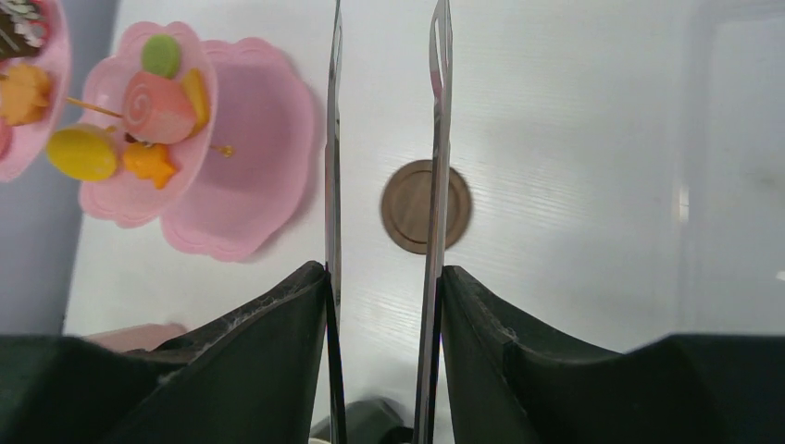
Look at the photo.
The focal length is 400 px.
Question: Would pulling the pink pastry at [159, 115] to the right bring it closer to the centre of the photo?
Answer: yes

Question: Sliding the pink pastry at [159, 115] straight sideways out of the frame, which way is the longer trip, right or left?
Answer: right

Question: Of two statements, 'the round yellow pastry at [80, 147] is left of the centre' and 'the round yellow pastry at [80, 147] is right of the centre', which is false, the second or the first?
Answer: the second

